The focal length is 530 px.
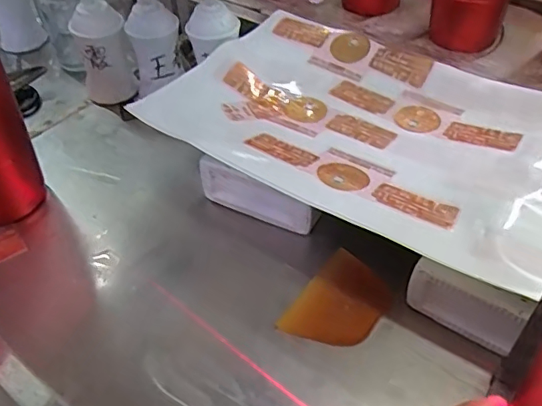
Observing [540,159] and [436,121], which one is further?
[436,121]

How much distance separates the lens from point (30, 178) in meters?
0.475

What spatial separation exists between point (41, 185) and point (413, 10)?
476 millimetres

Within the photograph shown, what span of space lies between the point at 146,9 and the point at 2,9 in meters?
0.225

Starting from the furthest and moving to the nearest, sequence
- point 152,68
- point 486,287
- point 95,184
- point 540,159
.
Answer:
point 152,68, point 95,184, point 540,159, point 486,287

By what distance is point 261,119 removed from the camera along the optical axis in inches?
18.76

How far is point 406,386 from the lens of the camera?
34.8cm

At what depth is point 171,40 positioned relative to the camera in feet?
1.803

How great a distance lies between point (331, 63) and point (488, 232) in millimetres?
247

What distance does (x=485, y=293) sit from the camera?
0.345 metres

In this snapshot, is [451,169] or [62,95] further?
[62,95]

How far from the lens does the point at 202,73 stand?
0.512 m

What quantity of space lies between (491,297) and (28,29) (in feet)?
2.022

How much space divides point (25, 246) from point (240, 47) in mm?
279

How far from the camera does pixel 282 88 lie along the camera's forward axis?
1.683ft

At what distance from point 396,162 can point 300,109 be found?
112 mm

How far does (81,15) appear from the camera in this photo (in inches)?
20.87

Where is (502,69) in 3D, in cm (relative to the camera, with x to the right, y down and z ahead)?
(24.4, -14.0, 55.9)

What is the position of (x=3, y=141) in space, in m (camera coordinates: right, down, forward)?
(-0.223, -0.051, 0.443)

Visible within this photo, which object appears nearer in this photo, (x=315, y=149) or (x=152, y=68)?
(x=315, y=149)

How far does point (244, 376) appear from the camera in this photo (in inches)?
14.02

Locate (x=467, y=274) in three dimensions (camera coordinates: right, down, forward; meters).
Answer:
(0.130, 0.047, 0.351)

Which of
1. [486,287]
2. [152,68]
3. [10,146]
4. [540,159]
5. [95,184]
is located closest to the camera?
[486,287]
